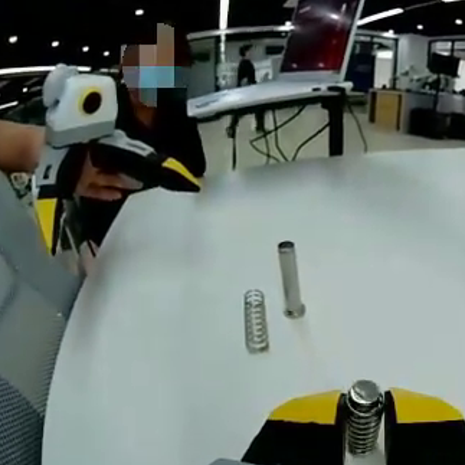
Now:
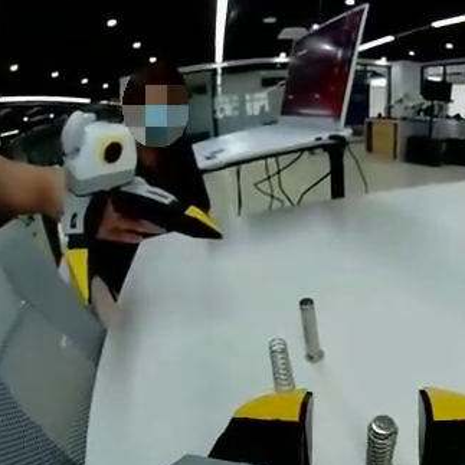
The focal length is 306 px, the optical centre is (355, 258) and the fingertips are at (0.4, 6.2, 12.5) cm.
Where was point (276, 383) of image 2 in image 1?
[247, 340]
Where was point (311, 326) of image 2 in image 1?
[292, 275]
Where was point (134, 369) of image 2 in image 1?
[104, 321]
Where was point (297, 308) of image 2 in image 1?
[276, 254]
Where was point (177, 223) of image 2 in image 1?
[156, 177]
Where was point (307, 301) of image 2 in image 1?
[287, 244]
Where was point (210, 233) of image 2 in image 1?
[190, 186]
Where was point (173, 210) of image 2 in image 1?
[151, 163]
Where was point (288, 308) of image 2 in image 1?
[270, 260]
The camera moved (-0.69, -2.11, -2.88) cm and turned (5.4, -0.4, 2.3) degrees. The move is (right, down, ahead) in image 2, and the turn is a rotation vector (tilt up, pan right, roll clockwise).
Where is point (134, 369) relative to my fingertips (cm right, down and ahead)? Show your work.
Same point in image 1: (104, 321)
Lens distortion: too large to triangulate
Depth by eye ≈ 22.3 cm
Right of the camera ≈ -21.1 cm
Down from the camera ≈ 10.7 cm
From the fingertips = (right, down, depth) - fingertips = (-21.1, 10.7, 22.3) - (0.4, 6.2, 12.5) = (-21.5, 4.5, 9.8) cm
Would closing now pinch that exact spot? no
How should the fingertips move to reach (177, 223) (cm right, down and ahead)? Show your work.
Same point in image 1: (156, 177)
Lens distortion: too large to triangulate
Depth by eye ≈ 28.2 cm
Right of the camera ≈ -18.6 cm
Down from the camera ≈ -3.6 cm
From the fingertips = (right, down, depth) - fingertips = (-18.6, -3.6, 28.2) - (0.4, 6.2, 12.5) = (-19.0, -9.8, 15.7) cm
Would closing now pinch that exact spot? no
